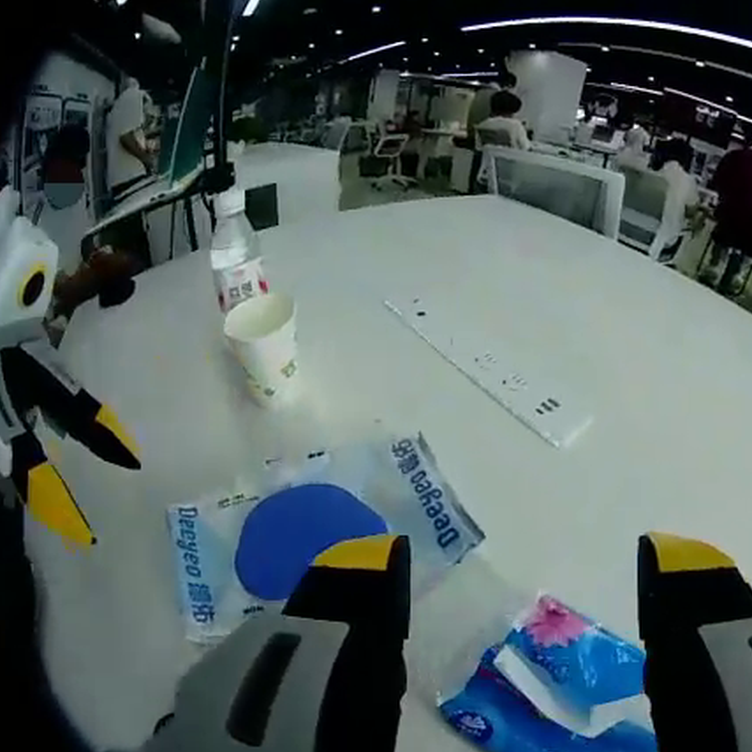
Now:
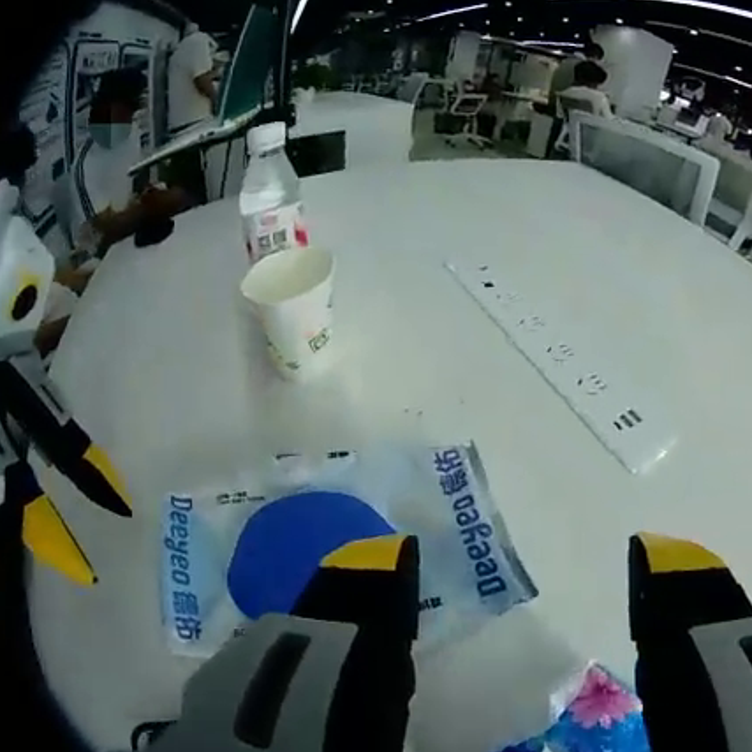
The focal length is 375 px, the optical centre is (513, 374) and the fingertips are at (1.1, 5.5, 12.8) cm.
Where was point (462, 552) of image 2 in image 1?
[422, 513]
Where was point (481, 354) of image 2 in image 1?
[420, 369]
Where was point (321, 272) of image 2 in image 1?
[286, 313]
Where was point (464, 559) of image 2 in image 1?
[424, 519]
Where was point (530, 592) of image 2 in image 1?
[479, 536]
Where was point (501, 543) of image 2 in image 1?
[451, 502]
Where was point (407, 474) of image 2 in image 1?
[371, 463]
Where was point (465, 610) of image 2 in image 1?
[430, 560]
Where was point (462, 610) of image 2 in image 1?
[428, 561]
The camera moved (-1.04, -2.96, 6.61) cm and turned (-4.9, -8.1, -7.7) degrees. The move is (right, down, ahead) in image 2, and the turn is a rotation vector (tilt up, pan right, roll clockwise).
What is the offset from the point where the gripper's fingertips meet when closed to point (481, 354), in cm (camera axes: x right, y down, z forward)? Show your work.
Match in image 1: (420, 369)
Lens distortion: small
Without the rotation = (420, 369) rotated by (4.9, 8.1, 7.7) degrees = (478, 329)
Disparity in y = 329 - 354 = -25 px
Pixels from centre = 329 - 374 = -45 px
Depth = (focal length · move down - pixels from centre · move ahead) / disparity = (375 · (-2.96) - (-45) · 6.61) / (-25) = (-1110 - (-297.45)) / (-25) = -812.55 / (-25) = 32.5 cm
Right of the camera = (x - centre x) · depth / focal length = (481 - 513) · 32.5 / 375 = -2.8 cm
Down from the camera = (y - centre y) · depth / focal length = (354 - 374) · 32.5 / 375 = -1.7 cm
Offset = (right, down, depth) - fingertips = (-2.8, -1.7, 32.5) - (1.1, 5.5, 12.8) = (-3.9, -7.2, 19.7) cm
Between the fingers? no
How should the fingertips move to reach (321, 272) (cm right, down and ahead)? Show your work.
Match in image 1: (286, 313)
Lens distortion: too large to triangulate
Depth by eye ≈ 24.9 cm
Right of the camera ≈ -14.6 cm
Down from the camera ≈ -7.7 cm
Offset = (right, down, depth) - fingertips = (-14.6, -7.7, 24.9) - (1.1, 5.5, 12.8) = (-15.7, -13.2, 12.1) cm
Between the fingers? no
